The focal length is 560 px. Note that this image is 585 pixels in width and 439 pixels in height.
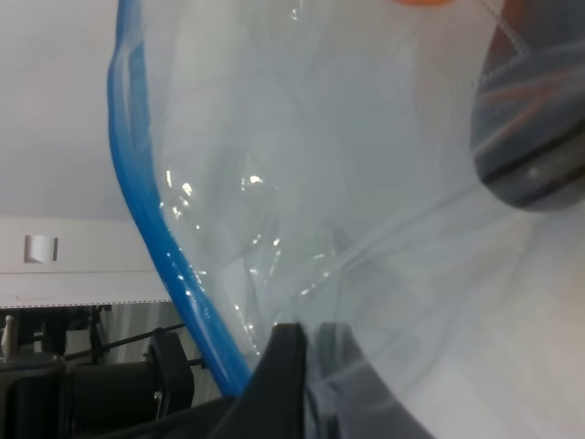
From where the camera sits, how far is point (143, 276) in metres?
1.751

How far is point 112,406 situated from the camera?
60.7 centimetres

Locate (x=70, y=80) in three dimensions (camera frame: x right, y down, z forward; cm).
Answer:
(-35.7, -22.2, 89.7)

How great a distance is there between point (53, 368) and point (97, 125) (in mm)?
507

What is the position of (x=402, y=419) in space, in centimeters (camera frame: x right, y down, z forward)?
(1.6, 2.9, 8.1)

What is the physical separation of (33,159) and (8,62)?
197 mm

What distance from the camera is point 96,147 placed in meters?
1.000

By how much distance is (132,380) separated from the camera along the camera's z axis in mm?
625

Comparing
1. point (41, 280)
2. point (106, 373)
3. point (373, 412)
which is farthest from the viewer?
point (41, 280)

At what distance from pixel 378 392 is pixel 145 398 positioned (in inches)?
22.85

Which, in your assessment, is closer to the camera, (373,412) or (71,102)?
(373,412)

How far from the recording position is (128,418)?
611 mm

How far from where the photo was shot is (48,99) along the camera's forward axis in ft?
2.989

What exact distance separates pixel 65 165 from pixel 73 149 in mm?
44

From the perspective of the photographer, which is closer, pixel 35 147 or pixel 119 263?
pixel 35 147

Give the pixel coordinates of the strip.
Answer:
(146, 229)

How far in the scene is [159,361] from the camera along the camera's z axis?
0.634m

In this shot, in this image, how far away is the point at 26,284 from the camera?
5.235 feet
